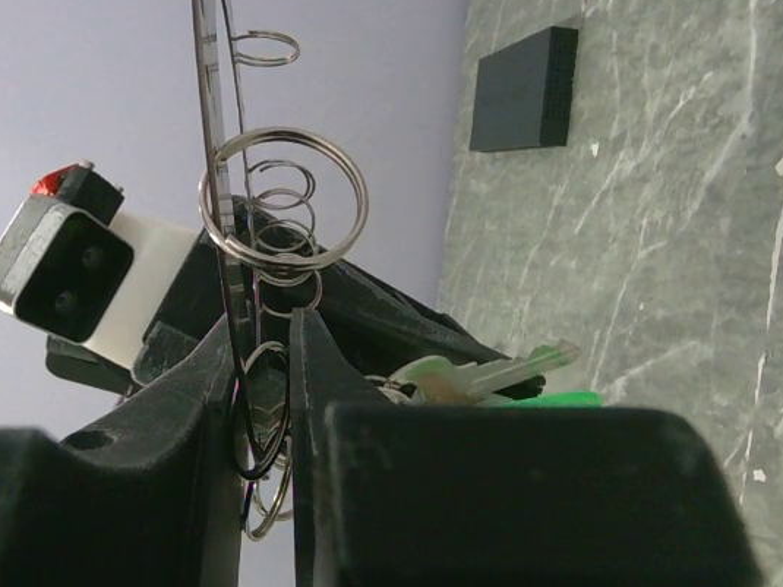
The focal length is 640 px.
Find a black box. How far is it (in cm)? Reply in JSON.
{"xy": [524, 79], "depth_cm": 57.5}
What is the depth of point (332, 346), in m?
0.11
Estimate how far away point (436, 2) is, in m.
0.83
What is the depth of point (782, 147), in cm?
33.0
